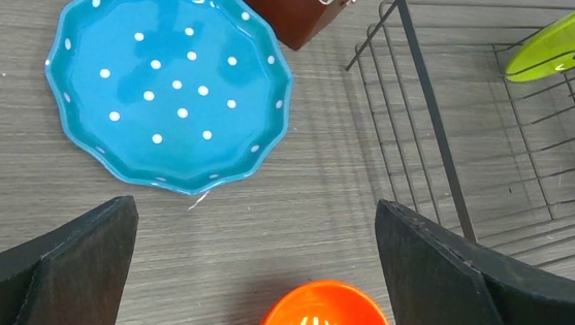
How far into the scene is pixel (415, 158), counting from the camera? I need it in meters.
0.459 m or so.
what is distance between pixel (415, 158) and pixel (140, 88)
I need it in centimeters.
Somewhere around 27.5 cm.
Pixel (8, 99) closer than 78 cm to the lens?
Yes.
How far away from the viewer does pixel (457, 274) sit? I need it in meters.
I'd estimate 0.090 m.
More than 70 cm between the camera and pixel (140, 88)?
No.
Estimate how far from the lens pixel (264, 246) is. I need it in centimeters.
37.0 cm.
